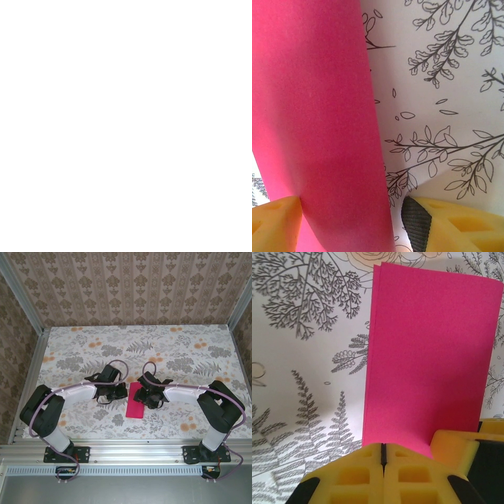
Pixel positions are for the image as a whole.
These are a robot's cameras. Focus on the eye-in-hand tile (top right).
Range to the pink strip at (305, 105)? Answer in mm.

around 73mm

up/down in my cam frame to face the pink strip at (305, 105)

up

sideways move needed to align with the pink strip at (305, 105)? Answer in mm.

left 19mm

